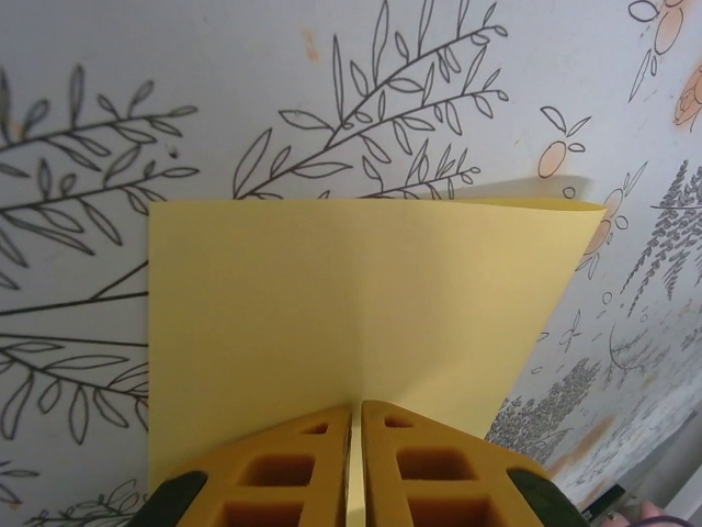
| closer: point [627, 299] or point [574, 21] | Point [574, 21] |
| closest to lens, point [430, 346] or point [250, 272] | Point [250, 272] |
| the folded yellow paper sheet near [351, 307] → point [250, 272] length | 21 millimetres |
| farther of the folded yellow paper sheet near [351, 307] and point [638, 443] | Point [638, 443] |
| estimated depth of point [522, 68] | 71 millimetres |
| distance camera to point [27, 495] | 59 millimetres |
